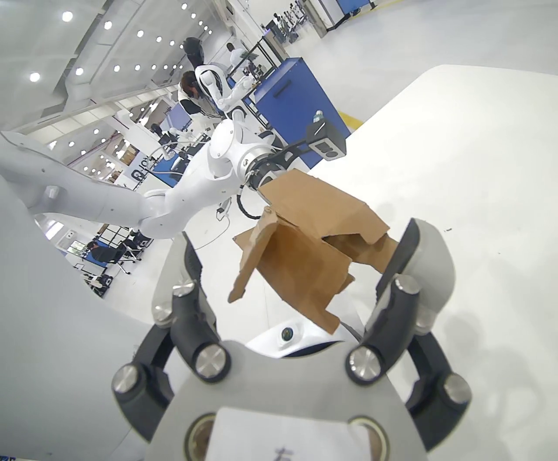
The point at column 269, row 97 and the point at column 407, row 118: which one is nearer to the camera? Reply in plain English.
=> Of the point at column 269, row 97 and the point at column 407, row 118, the one in front from the camera's view is the point at column 407, row 118.
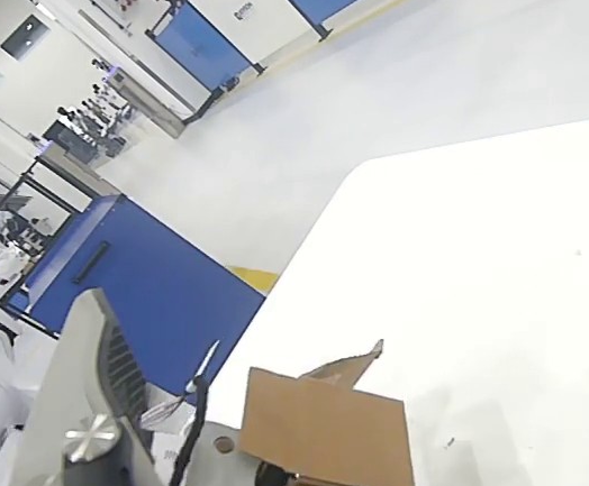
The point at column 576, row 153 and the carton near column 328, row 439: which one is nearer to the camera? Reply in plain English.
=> Of the point at column 576, row 153 and the carton near column 328, row 439, the one in front from the camera's view is the carton near column 328, row 439.
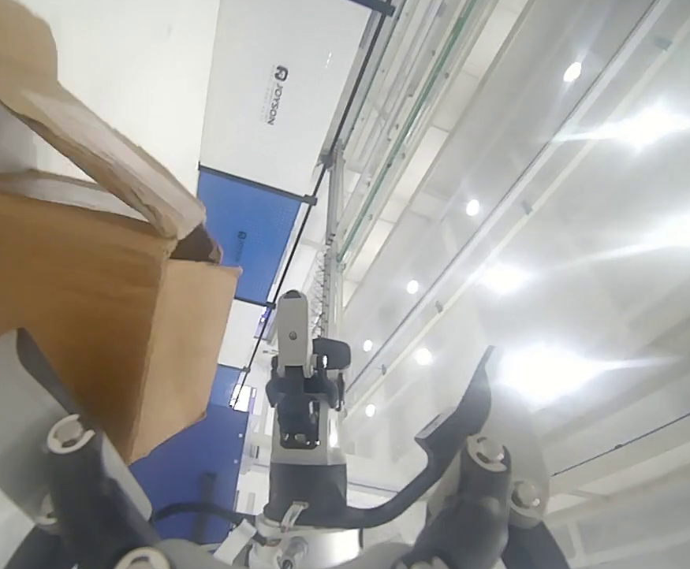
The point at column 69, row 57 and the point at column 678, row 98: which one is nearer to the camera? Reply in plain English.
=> Of the point at column 69, row 57 and the point at column 678, row 98, the one in front from the camera's view is the point at column 69, row 57.
